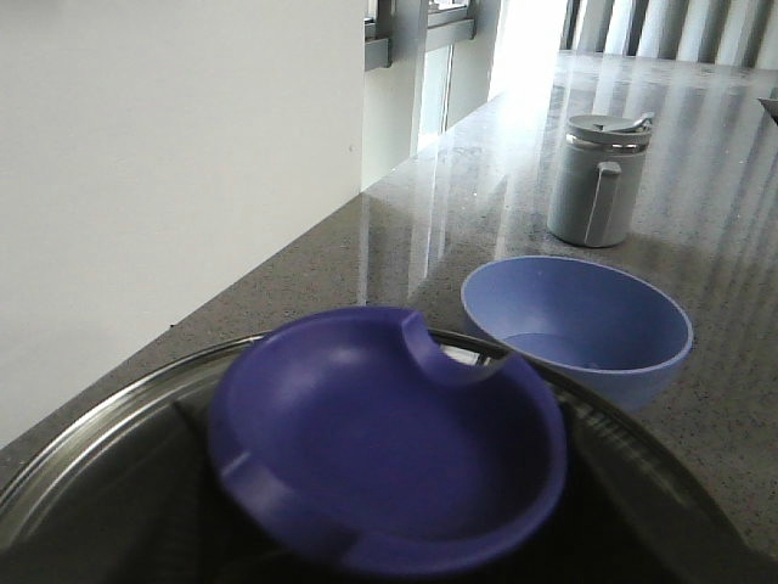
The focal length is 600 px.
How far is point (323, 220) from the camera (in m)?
0.664
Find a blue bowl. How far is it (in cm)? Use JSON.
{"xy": [585, 319], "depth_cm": 45.9}
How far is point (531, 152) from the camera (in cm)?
94.7
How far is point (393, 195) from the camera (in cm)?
74.7
